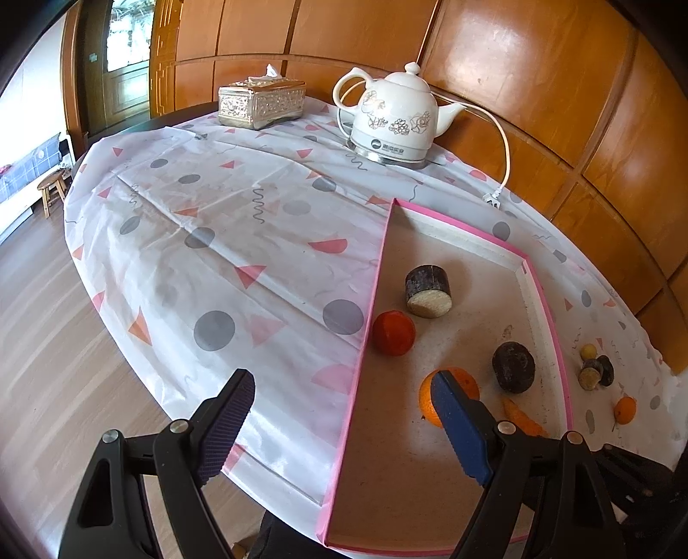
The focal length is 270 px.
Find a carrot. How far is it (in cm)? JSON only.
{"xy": [523, 419], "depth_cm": 15.0}
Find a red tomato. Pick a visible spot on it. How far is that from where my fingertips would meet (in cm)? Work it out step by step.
Where the fingertips would meet: pixel (341, 368), depth ≈ 13.1 cm
Red tomato: pixel (392, 332), depth ≈ 16.5 cm
Ahead = object depth − fingertip depth = 16.5 − 13.1 = 3.4 cm
Right of the fingertips ≈ 3.2 cm
Down from the fingertips ≈ -1.4 cm
Straight-line distance = √(ahead² + right² + down²) = √(3.4² + 3.2² + (-1.4)²) = 4.9 cm
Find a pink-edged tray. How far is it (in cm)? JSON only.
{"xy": [459, 340], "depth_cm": 19.8}
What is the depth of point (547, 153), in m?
0.336
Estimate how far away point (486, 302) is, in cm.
23.4
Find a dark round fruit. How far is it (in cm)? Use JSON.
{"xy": [513, 367], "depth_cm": 16.6}
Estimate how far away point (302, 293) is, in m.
0.198
